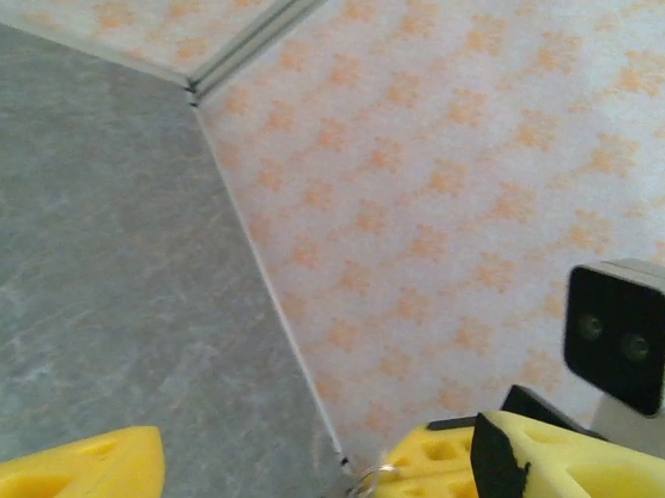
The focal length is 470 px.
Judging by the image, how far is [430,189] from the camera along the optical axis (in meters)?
0.67

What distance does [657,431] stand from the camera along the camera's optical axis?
0.15 m

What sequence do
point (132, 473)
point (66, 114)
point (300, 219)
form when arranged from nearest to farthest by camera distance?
point (132, 473)
point (66, 114)
point (300, 219)

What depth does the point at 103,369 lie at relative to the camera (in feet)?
1.35

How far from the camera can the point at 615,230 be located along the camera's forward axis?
57.9cm

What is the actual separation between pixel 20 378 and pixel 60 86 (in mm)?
335

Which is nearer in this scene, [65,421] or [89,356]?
[65,421]

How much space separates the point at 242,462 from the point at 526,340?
392mm

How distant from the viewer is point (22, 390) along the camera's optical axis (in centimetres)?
34.8

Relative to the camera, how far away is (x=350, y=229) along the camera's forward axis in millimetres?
721

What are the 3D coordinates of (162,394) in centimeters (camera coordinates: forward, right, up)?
(45.4, -16.9, -14.4)

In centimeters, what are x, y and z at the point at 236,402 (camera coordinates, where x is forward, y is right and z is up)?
(53.5, -11.1, -17.8)

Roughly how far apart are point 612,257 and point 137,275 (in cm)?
55.5

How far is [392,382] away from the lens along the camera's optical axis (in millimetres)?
708

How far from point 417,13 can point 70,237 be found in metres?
0.53

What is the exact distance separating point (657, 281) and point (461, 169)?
51.9 centimetres

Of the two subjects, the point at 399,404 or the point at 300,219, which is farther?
the point at 300,219

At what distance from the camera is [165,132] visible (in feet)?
2.11

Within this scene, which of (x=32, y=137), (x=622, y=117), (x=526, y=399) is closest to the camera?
(x=526, y=399)

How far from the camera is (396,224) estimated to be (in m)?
0.69

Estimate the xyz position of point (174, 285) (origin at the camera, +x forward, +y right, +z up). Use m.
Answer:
(0.532, -0.182, -0.042)

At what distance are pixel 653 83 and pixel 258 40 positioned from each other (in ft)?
1.76

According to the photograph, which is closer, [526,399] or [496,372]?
[526,399]
